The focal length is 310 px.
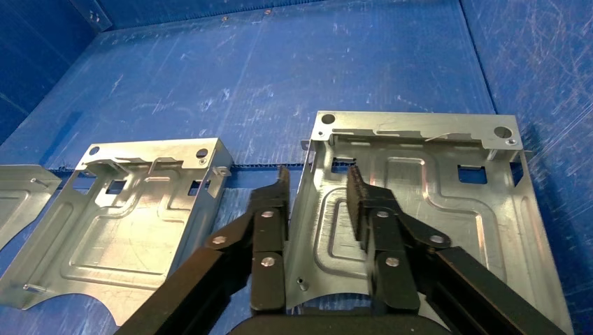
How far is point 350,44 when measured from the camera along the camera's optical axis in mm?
251

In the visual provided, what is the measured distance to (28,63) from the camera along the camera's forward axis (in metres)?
0.307

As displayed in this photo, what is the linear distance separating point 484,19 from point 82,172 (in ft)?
0.985

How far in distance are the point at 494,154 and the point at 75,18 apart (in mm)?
446

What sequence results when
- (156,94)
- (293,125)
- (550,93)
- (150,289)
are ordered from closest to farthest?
(550,93) → (150,289) → (293,125) → (156,94)

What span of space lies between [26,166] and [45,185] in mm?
18

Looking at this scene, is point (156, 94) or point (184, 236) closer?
point (184, 236)

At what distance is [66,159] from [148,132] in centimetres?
7.3

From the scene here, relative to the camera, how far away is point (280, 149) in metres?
0.200

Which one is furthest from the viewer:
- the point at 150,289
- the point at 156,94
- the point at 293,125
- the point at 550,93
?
the point at 156,94

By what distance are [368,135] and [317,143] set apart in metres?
0.028

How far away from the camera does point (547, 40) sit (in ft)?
0.455

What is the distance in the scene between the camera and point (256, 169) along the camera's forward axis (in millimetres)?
196

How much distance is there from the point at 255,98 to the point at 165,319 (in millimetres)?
192

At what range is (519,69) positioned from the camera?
0.161 metres

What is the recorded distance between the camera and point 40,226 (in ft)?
0.602

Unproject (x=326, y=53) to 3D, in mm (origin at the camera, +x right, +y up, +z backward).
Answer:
(23, 97, -252)

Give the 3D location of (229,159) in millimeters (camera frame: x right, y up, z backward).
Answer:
(-45, 7, -198)

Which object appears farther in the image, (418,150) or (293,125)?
(293,125)

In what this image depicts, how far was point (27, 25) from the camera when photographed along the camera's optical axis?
1.013ft

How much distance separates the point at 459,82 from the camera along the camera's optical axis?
202mm

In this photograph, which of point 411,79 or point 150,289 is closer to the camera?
point 150,289

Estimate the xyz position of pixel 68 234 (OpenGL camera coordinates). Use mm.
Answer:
(-151, -42, -198)
